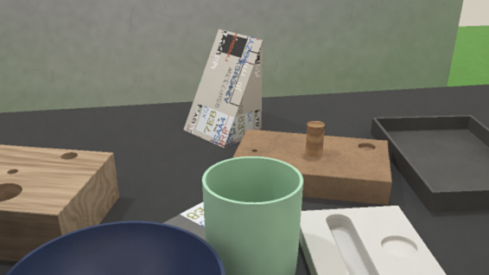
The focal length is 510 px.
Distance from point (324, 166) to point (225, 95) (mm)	160
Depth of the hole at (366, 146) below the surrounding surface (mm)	4
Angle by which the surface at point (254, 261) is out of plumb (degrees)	1
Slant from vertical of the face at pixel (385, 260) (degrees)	90
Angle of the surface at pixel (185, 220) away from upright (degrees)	90
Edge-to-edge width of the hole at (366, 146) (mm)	17
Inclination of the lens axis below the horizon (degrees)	24
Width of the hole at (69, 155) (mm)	14
